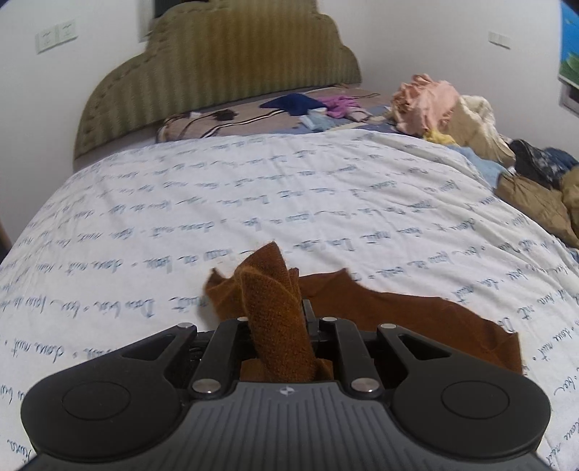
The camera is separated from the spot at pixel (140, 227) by 14.7in.
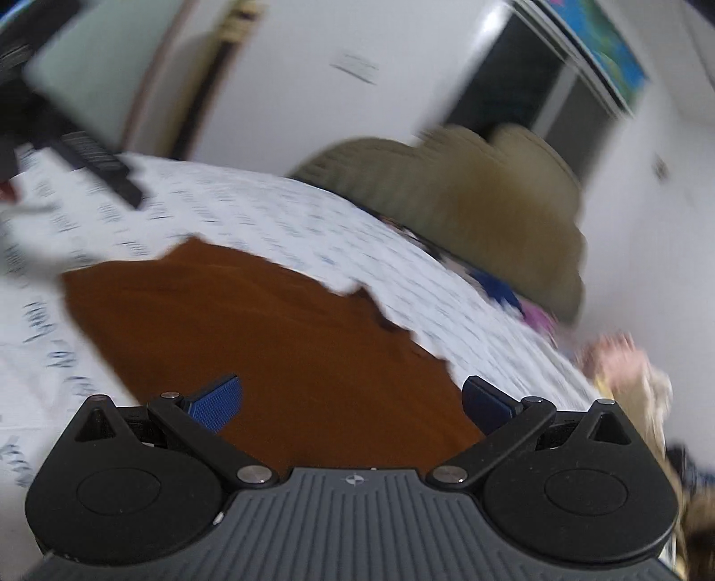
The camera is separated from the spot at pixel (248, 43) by 38.4in.
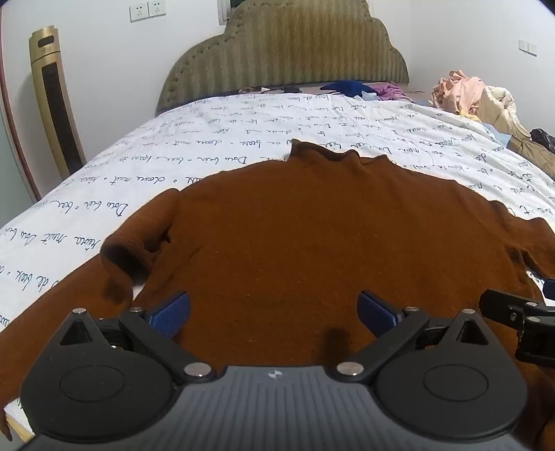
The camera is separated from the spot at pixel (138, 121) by 41.8in.
